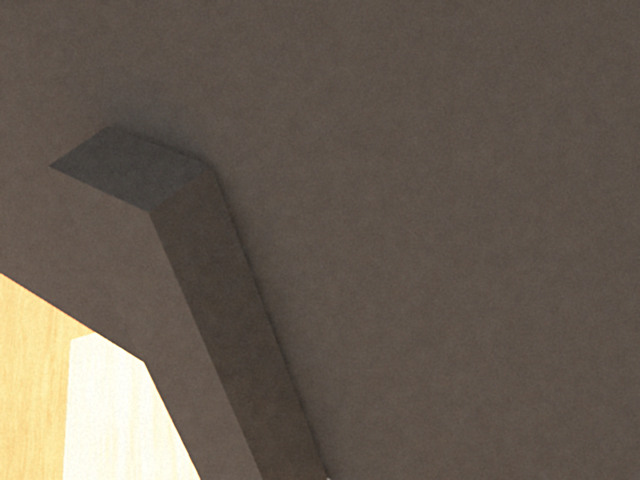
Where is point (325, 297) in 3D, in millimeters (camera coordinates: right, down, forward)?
(2, 17, 315)

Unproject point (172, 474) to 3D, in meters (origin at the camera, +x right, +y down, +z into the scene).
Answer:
(-0.085, 0.135, 0.604)

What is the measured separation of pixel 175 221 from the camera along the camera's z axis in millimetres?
310

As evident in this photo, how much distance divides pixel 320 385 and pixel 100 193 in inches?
3.92

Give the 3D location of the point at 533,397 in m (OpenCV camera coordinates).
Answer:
(0.054, 0.040, 0.267)

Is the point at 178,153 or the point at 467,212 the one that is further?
the point at 178,153

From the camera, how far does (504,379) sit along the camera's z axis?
0.891 ft

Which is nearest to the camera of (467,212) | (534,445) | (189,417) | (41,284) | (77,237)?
(467,212)

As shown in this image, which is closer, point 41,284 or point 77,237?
point 77,237

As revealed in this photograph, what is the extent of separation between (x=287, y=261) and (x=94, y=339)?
1.409 feet

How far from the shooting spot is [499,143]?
21.8 centimetres

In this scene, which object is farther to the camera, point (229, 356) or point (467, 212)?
point (229, 356)

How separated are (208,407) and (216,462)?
0.042 metres

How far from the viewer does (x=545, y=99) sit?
20.1 centimetres

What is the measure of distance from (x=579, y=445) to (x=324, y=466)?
15.3cm

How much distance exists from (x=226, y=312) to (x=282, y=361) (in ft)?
0.120

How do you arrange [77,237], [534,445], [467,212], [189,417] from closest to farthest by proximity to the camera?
[467,212]
[534,445]
[189,417]
[77,237]

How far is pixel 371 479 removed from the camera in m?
0.375

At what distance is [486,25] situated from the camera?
0.200 m

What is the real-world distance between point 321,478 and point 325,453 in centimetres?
1.3

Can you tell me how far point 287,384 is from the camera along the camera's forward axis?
0.368 metres

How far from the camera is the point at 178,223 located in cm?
31.1

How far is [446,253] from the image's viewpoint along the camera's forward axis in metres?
0.256
